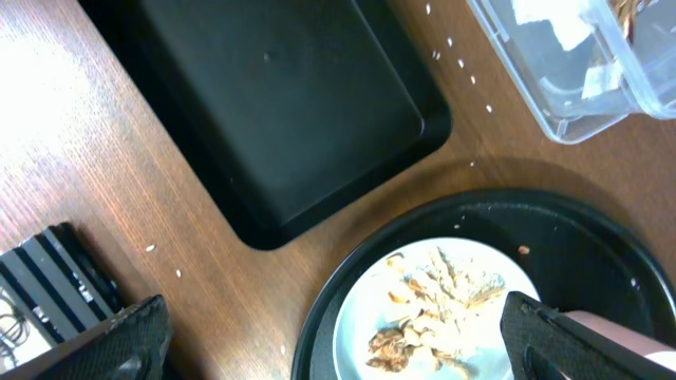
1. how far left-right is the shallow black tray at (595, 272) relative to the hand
Probably 239 millimeters to the right.
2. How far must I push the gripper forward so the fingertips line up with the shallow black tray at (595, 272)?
Estimated 181 millimeters.
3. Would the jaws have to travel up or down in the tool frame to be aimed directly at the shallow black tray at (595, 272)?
It's down in the gripper's frame.
